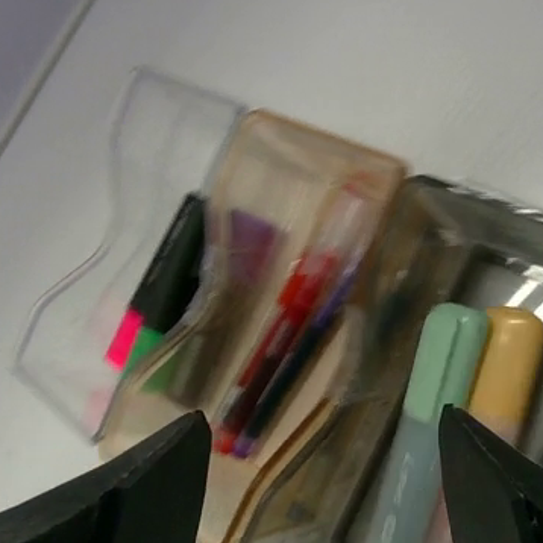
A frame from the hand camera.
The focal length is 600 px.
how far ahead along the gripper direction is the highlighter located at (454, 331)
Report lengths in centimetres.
~7.5 cm
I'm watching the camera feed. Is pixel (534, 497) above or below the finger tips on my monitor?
Below
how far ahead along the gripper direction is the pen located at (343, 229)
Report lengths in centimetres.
~12.9 cm
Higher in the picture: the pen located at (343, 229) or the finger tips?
The pen located at (343, 229)
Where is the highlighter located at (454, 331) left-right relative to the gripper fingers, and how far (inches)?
Right by 1.9 in
